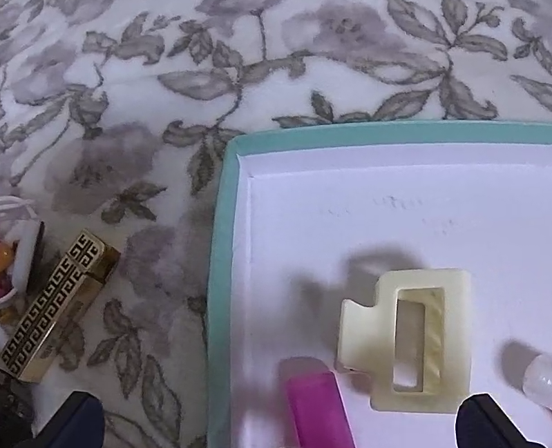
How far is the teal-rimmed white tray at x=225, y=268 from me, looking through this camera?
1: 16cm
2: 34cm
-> 1: 16cm
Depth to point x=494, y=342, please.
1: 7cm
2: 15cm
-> 2: 15cm
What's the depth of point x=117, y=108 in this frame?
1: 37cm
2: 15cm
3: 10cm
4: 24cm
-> 4: 24cm
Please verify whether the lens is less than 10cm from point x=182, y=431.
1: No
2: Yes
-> 1: No
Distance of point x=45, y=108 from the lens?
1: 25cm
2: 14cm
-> 1: 25cm
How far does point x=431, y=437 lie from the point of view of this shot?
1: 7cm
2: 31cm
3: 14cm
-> 3: 14cm
